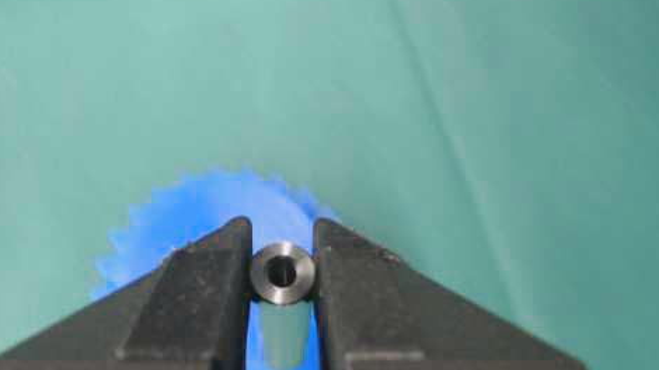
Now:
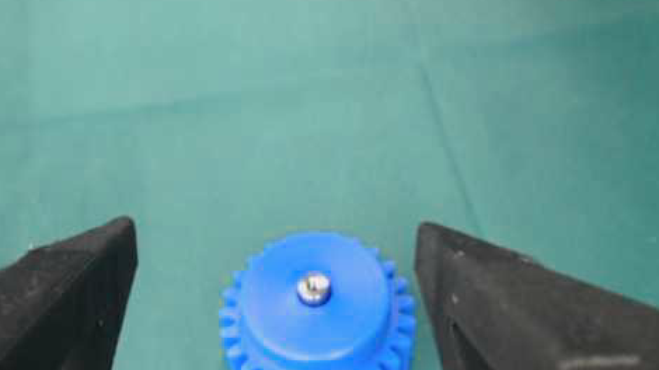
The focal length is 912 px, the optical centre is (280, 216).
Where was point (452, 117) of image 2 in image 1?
out of view
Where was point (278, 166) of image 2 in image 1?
[179, 70]
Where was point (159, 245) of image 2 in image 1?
[22, 192]
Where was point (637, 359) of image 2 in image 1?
on the gripper
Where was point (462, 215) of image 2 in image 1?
[427, 130]
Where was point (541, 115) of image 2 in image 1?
out of view
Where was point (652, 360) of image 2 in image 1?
on the gripper
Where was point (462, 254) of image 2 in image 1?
on the gripper
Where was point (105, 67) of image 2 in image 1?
out of view
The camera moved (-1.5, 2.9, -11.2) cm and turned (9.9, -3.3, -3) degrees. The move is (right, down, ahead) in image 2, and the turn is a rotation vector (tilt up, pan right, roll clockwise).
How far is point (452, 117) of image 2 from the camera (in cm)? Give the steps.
Same point in image 1: out of view, so can't triangulate
Depth ≈ 46.3 cm
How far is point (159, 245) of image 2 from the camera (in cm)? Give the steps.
Same point in image 1: (22, 192)
Lens distortion: small
Corrected for the turn = (22, 192) rotated by (-9.9, 3.3, 3) degrees = (73, 338)
Disparity in y = 338 − 245 = 93 px
Pixels from centre = 338 − 216 = 122 px
Depth = (focal length × move down − pixels from centre × move ahead) / disparity = (912 × 2.9 − 122 × (-11.2)) / 93 = (2644.8 − (-1366.4)) / 93 = 4011.2 / 93 = 43.1 cm
